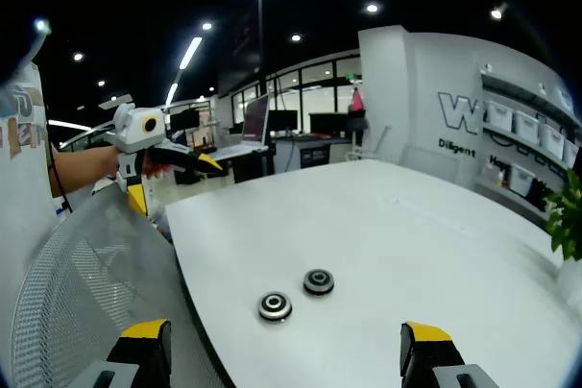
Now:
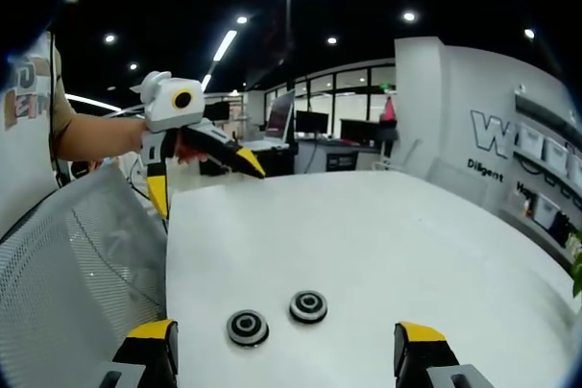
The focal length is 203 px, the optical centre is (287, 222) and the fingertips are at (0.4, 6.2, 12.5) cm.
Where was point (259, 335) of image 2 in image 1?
[285, 310]
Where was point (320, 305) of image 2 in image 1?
[328, 279]
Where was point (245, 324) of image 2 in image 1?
[273, 302]
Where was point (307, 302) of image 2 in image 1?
[318, 277]
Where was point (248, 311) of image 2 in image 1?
[273, 292]
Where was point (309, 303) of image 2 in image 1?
[319, 278]
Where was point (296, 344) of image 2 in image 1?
[315, 313]
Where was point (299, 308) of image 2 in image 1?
[312, 283]
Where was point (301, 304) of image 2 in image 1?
[313, 280]
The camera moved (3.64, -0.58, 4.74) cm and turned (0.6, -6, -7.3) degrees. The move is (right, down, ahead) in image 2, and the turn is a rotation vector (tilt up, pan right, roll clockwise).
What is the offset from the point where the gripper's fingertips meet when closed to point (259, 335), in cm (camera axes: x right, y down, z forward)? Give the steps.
Same point in image 1: (285, 310)
Lens distortion: too large to triangulate
Depth by eye ≈ 17.7 cm
Right of the camera ≈ -2.7 cm
Down from the camera ≈ 11.1 cm
From the fingertips = (right, down, depth) − fingertips = (-2.7, 11.1, 17.7) − (0.4, 6.2, 12.5) = (-3.1, 4.9, 5.2) cm
Would closing now pinch that exact spot? no
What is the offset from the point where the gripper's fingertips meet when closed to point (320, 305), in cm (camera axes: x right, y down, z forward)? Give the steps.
Same point in image 1: (328, 279)
Lens distortion: small
Without the rotation = (328, 279) rotated by (-0.6, 6, 7.3) degrees = (343, 289)
Parallax in x = 343 − 320 = 23 px
Pixels from centre = 343 − 287 = 56 px
Depth = (focal length × move right − pixels from centre × move ahead) ÷ parallax = (203 × 3.64 − 56 × 4.74) ÷ 23 = (738.92 − 265.44) ÷ 23 = 473.48 ÷ 23 = 20.6 cm
Right of the camera ≈ 3.6 cm
Down from the camera ≈ 9.0 cm
From the fingertips = (right, down, depth) − fingertips = (3.6, 9.0, 20.6) − (0.4, 6.2, 12.5) = (3.2, 2.8, 8.1) cm
Would closing now pinch that exact spot? no
